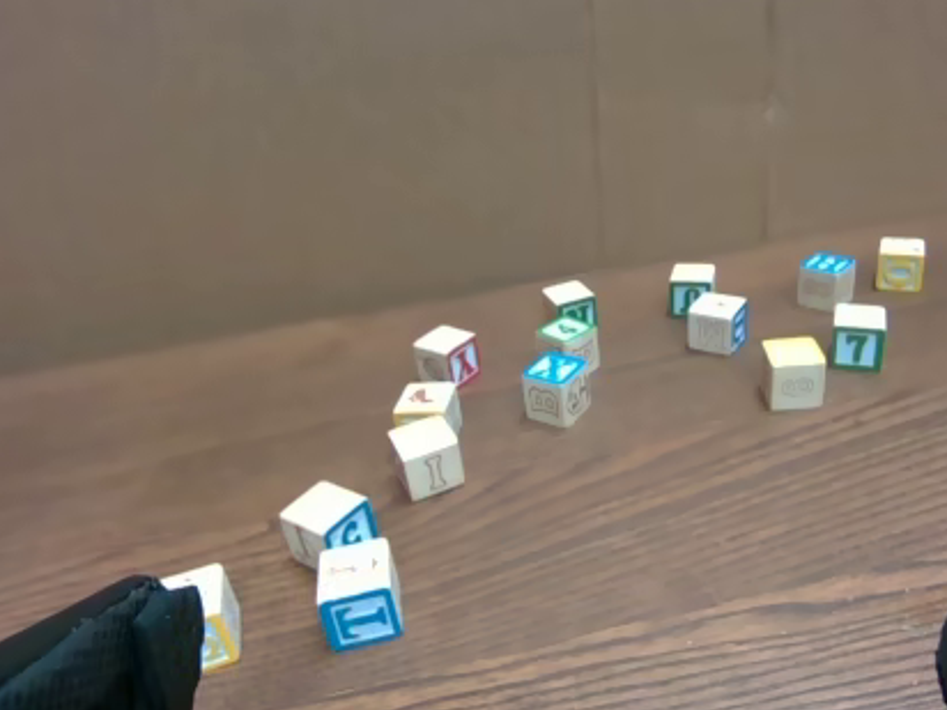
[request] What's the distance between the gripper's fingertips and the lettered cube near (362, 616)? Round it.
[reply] About 23 centimeters from the lettered cube near (362, 616).
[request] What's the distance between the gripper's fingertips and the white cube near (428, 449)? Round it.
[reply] About 29 centimeters from the white cube near (428, 449).
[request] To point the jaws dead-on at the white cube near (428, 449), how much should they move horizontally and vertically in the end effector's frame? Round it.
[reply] The in-plane displacement from the gripper axis to the white cube near (428, 449) amounts to 6 centimeters left and 14 centimeters down.
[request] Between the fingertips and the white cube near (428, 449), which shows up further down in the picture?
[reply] In the picture, the fingertips appear further down.
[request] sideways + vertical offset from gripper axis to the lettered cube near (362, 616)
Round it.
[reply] It's 7 centimeters left and 16 centimeters down in the gripper's frame.
